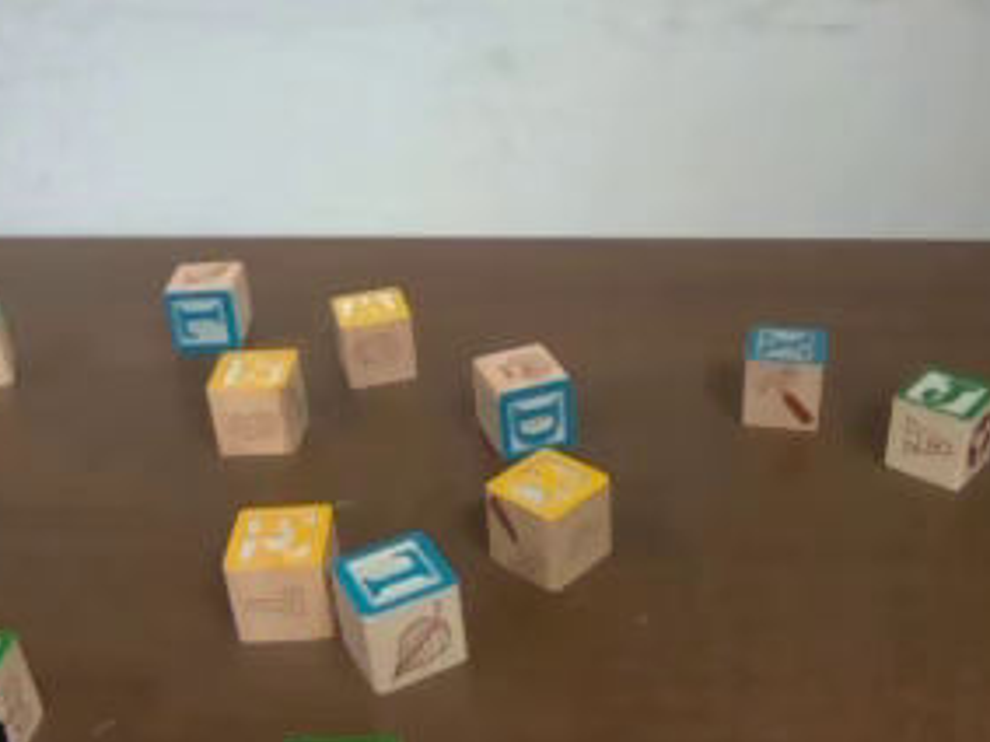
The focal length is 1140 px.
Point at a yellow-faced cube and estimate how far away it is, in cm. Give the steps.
Pixel: (547, 498)
Endpoints: (549, 453), (549, 589)
Size in pixels = 589 - 453 = 136 px
Physical size ≈ 4.5 cm
Depth = focal length × physical size / size in pixels = 1140 × 4.5 / 136 = 37.7 cm
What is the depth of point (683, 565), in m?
0.386
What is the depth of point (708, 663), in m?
0.346
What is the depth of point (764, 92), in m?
0.590
